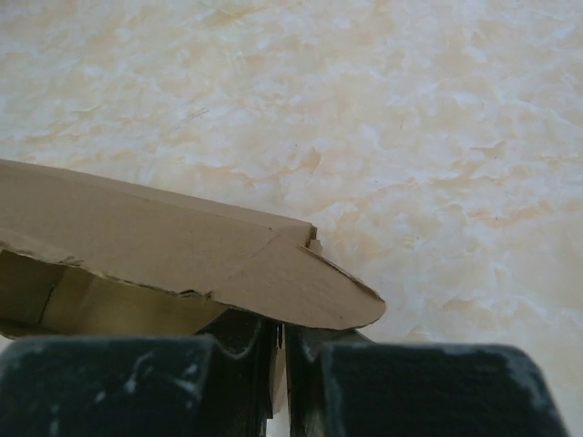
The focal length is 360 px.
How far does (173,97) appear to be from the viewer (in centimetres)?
32.6

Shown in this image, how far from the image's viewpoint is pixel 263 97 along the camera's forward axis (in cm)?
31.7

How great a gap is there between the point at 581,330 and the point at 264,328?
0.23 m

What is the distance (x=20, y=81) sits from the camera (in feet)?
1.15

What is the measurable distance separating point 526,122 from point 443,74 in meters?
0.08

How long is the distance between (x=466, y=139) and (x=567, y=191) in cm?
7.9

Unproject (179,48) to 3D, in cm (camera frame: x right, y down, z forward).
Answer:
(-11.2, -17.3, 35.5)

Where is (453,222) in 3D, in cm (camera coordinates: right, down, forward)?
(11.4, 0.1, 25.1)

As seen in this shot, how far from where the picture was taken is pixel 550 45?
32.0cm

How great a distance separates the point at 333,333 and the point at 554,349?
20.4 cm

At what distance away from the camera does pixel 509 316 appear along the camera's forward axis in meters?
0.22

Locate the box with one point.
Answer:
(301, 282)

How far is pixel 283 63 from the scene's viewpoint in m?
0.34

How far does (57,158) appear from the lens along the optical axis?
305 mm

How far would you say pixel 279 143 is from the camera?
0.962 ft

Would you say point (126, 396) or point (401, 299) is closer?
point (126, 396)

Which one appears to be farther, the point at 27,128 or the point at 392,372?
the point at 27,128

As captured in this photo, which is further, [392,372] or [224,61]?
[224,61]
